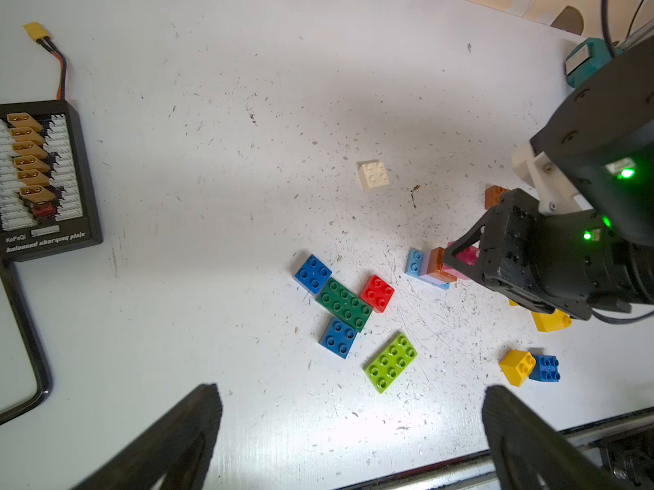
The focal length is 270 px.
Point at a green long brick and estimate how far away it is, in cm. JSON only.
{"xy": [338, 300], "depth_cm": 31.9}
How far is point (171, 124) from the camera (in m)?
0.320
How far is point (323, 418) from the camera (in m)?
0.297
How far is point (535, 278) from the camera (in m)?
0.200
